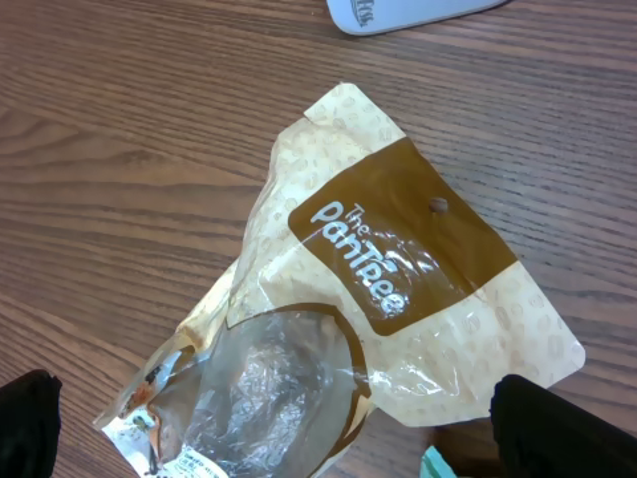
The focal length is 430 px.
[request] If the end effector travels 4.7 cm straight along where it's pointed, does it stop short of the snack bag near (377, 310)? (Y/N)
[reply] Y
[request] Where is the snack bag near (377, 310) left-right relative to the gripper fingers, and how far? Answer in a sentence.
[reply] Compared with the fingertips, the snack bag near (377, 310) sits off to the side by 0.036 m right.
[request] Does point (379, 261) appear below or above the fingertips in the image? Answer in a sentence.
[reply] In the image, point (379, 261) is above the fingertips.
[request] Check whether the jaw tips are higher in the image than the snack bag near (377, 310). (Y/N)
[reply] N.
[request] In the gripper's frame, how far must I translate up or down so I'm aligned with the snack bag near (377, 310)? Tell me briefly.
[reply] It's 0.027 m down in the gripper's frame.
